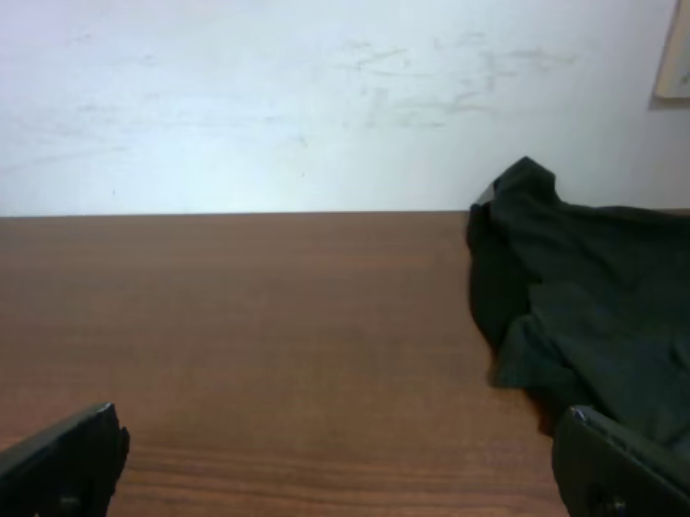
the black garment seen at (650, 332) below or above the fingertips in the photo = Above.
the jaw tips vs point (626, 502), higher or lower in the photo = Higher.
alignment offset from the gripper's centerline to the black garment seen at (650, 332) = Right 22 centimeters, then down 12 centimeters.
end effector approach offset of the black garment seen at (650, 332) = 21 centimeters.
